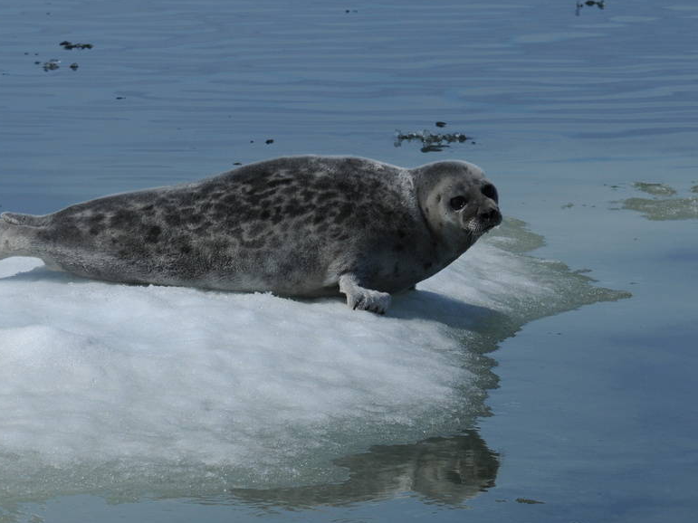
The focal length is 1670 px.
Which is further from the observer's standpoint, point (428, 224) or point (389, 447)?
point (428, 224)

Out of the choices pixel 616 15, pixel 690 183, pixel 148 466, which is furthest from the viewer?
pixel 616 15

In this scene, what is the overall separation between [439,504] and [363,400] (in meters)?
1.05

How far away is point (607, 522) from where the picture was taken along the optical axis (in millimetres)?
5185

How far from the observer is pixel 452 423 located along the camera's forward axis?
6.21 metres

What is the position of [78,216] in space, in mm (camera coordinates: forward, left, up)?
(8002, 1291, 214)

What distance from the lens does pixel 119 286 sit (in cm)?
771

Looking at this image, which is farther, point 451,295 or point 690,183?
point 690,183

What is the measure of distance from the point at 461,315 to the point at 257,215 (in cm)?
107

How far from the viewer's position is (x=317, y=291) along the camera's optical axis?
306 inches

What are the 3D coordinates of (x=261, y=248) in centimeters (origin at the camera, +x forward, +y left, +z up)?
(772, 41, 6)

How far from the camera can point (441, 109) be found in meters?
15.8

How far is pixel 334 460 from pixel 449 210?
2.32 metres

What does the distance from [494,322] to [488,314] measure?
121mm

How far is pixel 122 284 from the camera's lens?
307 inches

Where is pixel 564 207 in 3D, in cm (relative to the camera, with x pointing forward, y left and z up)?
(1097, -142, 35)

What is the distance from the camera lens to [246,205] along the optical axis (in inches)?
311

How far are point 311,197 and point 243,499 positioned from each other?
282 cm

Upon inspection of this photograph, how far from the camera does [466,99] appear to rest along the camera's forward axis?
53.8 feet

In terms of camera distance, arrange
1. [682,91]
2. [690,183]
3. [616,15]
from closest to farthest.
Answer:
1. [690,183]
2. [682,91]
3. [616,15]

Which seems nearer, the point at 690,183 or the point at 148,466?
the point at 148,466

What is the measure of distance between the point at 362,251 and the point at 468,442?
1.89m

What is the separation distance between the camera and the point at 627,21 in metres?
23.1
